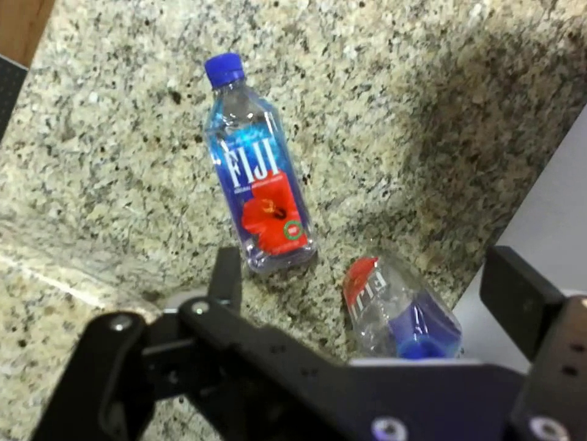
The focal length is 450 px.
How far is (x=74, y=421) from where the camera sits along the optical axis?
0.078m

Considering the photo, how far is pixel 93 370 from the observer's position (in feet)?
0.297

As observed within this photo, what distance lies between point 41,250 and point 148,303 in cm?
9.6

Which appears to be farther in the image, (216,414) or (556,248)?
(556,248)

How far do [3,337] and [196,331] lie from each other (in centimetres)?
29.8

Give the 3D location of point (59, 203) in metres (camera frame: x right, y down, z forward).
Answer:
(-0.224, -0.016, 0.423)

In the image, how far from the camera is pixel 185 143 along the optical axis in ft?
1.363

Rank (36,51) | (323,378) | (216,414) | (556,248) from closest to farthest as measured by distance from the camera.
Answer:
1. (323,378)
2. (216,414)
3. (556,248)
4. (36,51)

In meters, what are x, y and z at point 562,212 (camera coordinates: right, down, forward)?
(0.214, -0.007, 0.364)

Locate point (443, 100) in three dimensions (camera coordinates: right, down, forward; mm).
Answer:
(135, -109, 411)

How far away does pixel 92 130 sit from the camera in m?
0.412

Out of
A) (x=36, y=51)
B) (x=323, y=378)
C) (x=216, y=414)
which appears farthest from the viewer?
(x=36, y=51)

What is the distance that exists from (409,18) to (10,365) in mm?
430

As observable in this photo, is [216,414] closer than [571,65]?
Yes

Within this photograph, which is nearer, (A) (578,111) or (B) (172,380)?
(B) (172,380)

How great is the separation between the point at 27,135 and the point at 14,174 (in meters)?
0.039

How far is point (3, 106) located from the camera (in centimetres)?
120.1

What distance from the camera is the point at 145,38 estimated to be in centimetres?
39.8

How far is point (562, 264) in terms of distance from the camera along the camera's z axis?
332mm

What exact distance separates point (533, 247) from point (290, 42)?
0.271 m

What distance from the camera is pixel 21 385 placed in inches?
13.16

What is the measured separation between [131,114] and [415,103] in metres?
0.260

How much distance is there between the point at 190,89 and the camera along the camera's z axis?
0.407 m
